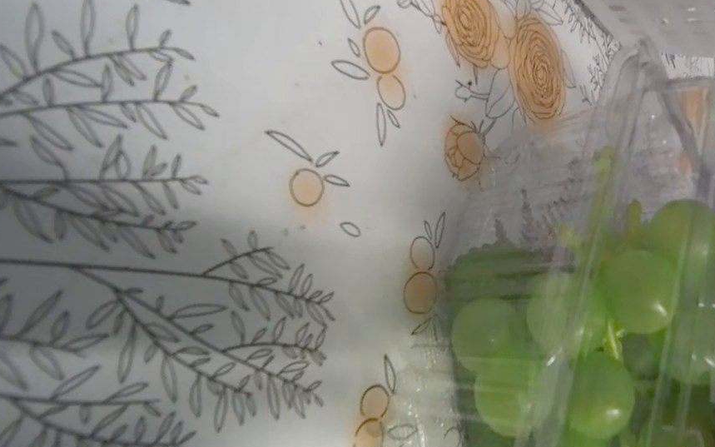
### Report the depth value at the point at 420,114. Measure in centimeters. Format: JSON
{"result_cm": 16.0}

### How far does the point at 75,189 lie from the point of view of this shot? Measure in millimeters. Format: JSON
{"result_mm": 107}

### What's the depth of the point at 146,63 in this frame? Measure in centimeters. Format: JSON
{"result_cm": 11.5}

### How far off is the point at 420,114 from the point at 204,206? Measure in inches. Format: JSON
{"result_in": 2.6}

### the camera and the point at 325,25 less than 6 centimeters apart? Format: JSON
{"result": false}

